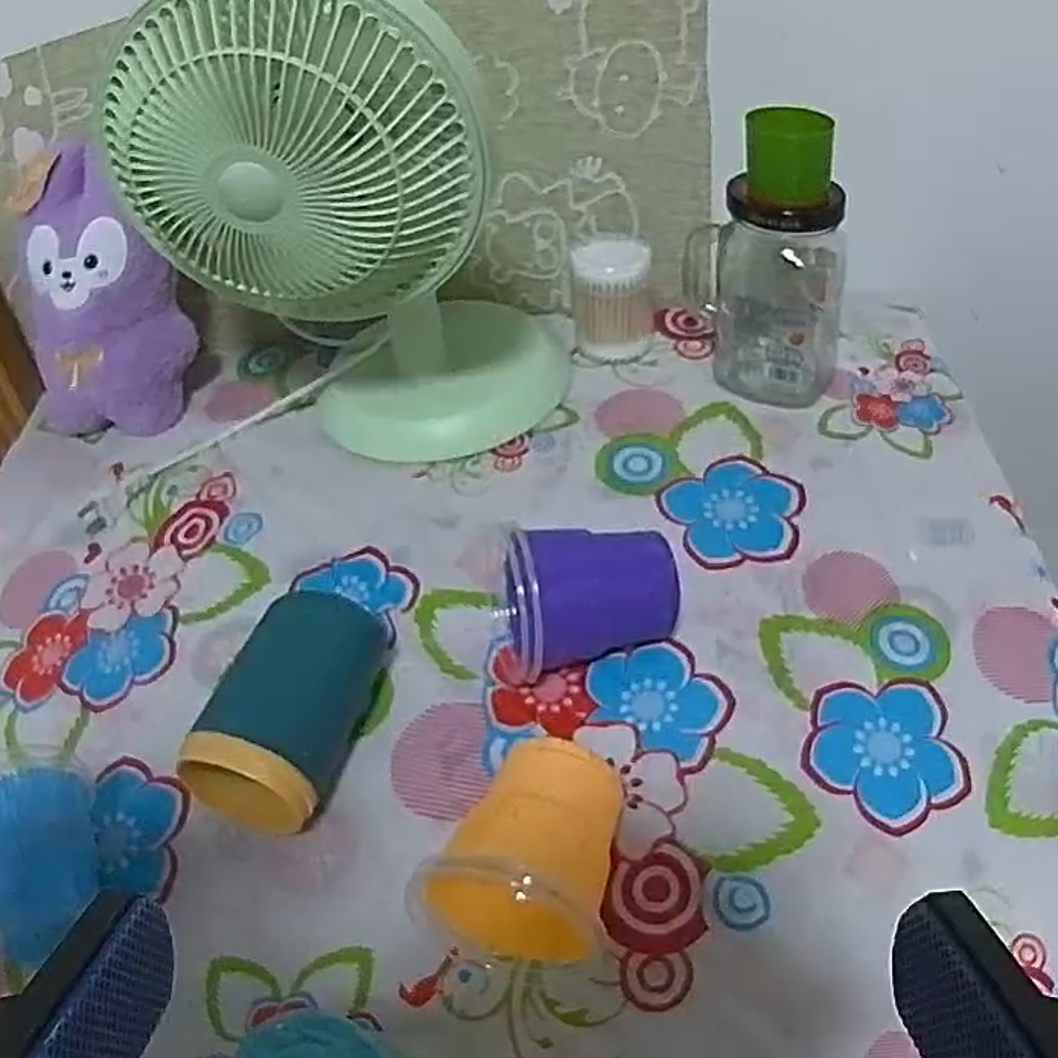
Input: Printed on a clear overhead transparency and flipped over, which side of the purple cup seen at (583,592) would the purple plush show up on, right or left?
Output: right
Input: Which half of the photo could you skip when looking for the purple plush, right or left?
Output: right
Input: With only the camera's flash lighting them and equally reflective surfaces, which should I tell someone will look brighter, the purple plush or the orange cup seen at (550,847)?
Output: the orange cup
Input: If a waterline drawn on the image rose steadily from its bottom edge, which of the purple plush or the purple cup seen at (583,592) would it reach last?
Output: the purple plush
